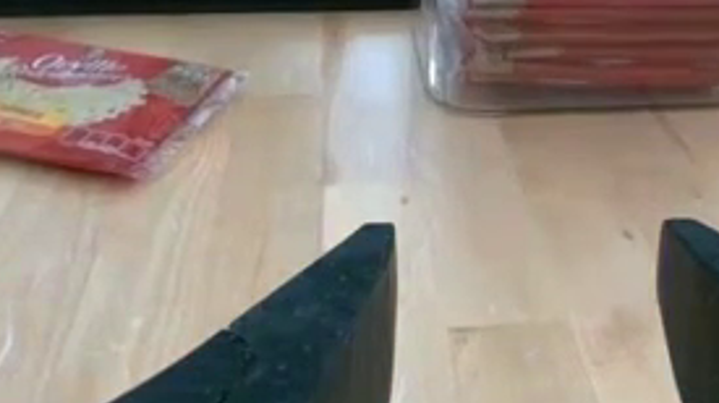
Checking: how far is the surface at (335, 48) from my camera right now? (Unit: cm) approx. 52.5 cm
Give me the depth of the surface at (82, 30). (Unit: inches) approx. 21.6 in
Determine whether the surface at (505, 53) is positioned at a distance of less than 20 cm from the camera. no
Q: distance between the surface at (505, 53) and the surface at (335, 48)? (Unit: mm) approx. 132 mm
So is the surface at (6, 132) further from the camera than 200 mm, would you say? yes
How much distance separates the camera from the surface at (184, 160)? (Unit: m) approx. 0.422 m
